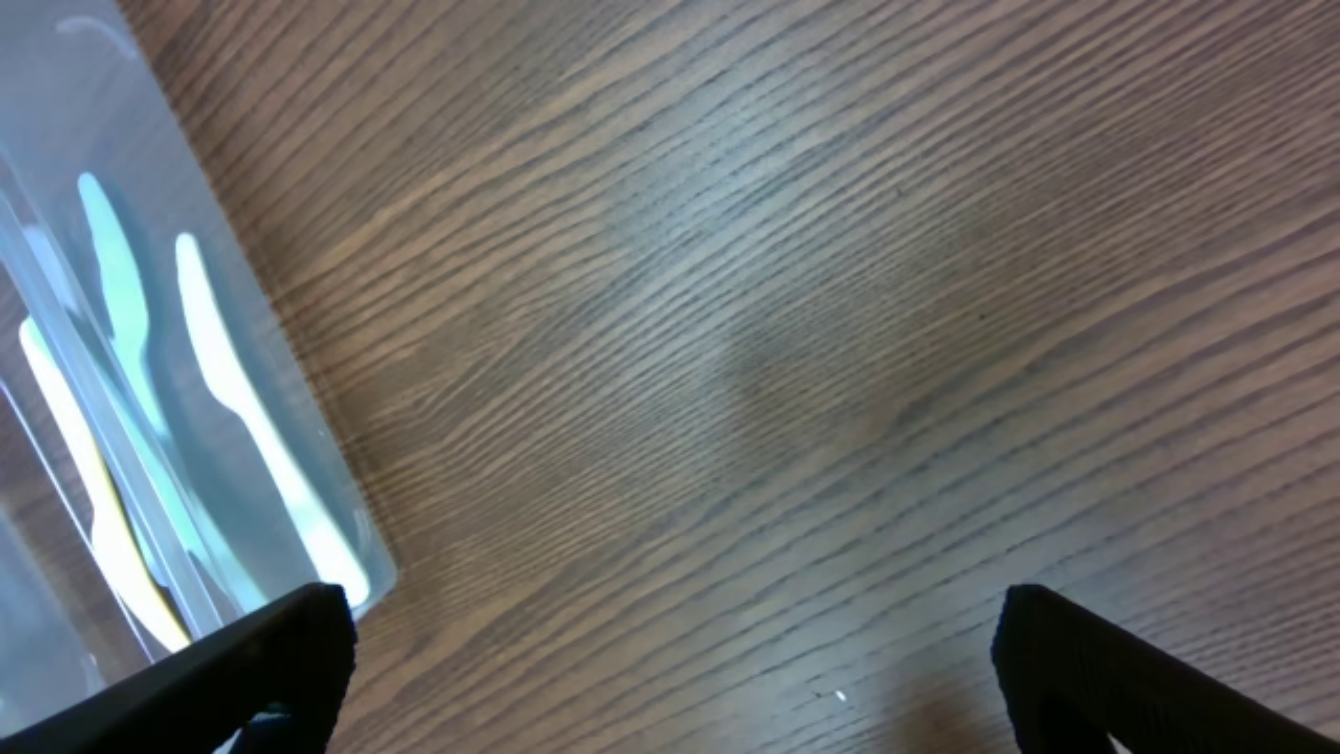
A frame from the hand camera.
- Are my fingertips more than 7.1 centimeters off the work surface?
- yes
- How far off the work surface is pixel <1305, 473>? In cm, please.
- 0.0 centimeters
